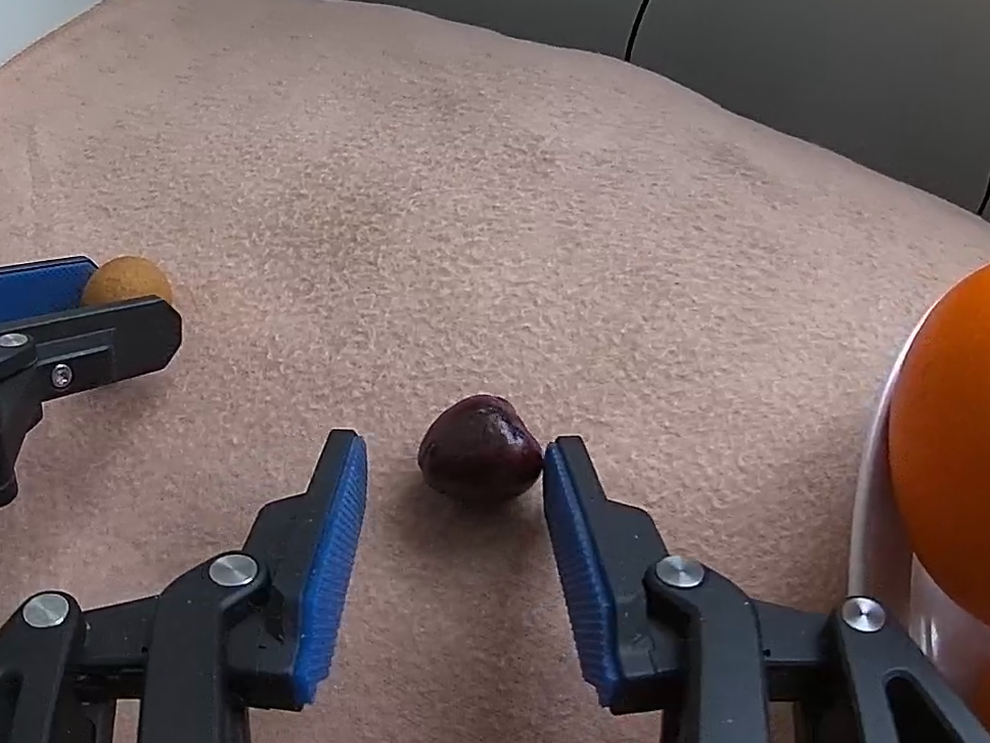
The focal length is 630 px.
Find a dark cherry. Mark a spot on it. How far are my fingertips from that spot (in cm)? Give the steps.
Where the fingertips would meet: pixel (453, 466), depth ~ 12.9 cm
Dark cherry: pixel (480, 456), depth ~ 12.0 cm
Forward = object depth - fingertip depth = 12.0 - 12.9 = -0.9 cm
Right of the fingertips ~ 0.5 cm
Down from the fingertips ~ -0.4 cm
Distance = sqrt(forward**2 + right**2 + down**2) = sqrt((-0.9)**2 + 0.5**2 + (-0.4)**2) = 1.1 cm
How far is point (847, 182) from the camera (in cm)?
18.9
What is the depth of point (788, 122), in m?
0.330
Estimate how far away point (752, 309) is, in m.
0.157
